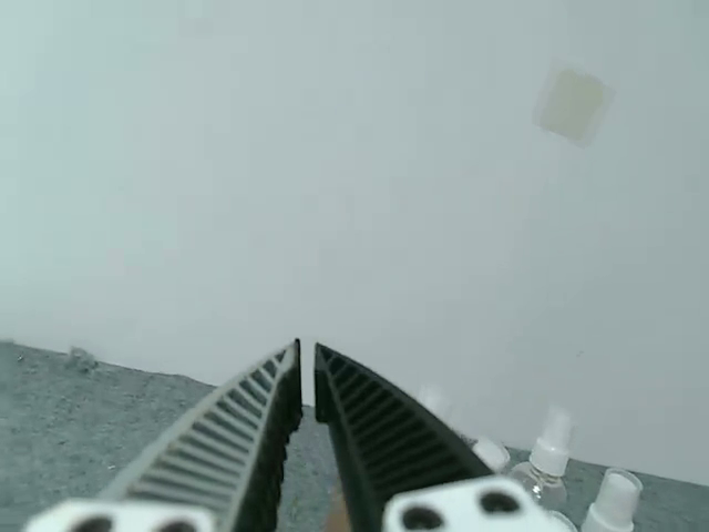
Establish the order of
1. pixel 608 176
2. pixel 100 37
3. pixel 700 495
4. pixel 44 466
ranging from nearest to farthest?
pixel 44 466 → pixel 100 37 → pixel 608 176 → pixel 700 495

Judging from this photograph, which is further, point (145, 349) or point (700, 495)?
point (700, 495)

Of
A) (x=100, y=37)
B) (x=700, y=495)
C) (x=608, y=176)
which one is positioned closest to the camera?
(x=100, y=37)

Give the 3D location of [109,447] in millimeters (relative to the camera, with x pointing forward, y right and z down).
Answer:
(407, -199, 145)

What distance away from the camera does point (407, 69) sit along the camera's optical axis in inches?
19.22

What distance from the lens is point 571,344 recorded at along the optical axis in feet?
1.98

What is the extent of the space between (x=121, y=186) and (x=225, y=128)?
118mm

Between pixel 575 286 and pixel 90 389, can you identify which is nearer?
pixel 90 389

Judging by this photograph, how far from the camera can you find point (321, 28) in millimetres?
470

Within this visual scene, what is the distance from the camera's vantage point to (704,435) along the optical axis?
2.170 feet

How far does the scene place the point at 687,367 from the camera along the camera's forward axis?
62.6cm

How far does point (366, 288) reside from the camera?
55.4 cm

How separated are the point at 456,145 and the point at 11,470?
472 millimetres

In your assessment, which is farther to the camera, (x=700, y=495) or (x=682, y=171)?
(x=700, y=495)

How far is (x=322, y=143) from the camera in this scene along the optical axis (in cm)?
50.1

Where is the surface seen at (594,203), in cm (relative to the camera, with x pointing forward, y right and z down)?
(54.9, 26.4, -7.2)

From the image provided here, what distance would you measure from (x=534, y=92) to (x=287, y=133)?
0.25 meters

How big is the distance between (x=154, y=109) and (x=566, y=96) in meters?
0.41

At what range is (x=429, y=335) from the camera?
22.90 inches

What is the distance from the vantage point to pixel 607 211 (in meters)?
0.55

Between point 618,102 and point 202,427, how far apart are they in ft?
1.83

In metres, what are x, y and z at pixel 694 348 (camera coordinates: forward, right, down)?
(0.617, 0.420, 0.098)

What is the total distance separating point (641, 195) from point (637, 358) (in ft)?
0.67
